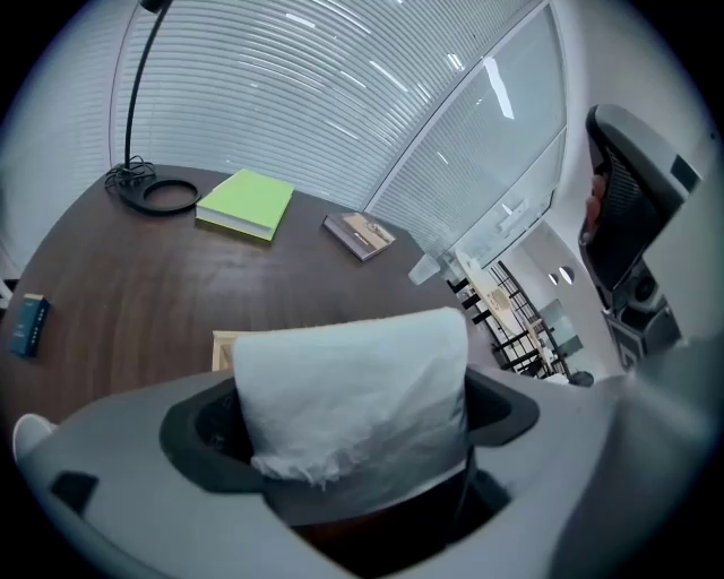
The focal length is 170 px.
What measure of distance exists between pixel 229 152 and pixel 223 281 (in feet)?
1.590

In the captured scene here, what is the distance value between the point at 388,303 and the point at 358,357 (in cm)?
35.3

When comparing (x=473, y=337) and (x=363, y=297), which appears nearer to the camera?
(x=363, y=297)

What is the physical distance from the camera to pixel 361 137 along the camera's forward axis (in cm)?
51.6

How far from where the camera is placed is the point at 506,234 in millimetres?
1909

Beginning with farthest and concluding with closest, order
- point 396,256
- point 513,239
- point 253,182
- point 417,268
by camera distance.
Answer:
point 513,239, point 396,256, point 417,268, point 253,182

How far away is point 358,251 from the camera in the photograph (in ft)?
1.505

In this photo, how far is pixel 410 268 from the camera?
606 millimetres

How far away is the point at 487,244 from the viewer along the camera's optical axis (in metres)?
1.860

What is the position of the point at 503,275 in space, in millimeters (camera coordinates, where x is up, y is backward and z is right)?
(254, -2989, 2988)

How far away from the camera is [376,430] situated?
0.062 m

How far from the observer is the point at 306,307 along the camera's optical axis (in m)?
0.281

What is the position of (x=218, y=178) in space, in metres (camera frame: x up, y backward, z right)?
(0.317, -0.357, -0.413)

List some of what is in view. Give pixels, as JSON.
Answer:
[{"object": "holder", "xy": [223, 351]}]

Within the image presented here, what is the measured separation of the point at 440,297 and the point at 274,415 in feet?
2.078

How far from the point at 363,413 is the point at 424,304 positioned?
1.576 ft

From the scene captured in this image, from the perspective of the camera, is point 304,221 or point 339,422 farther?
point 304,221

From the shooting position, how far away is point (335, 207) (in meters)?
0.608
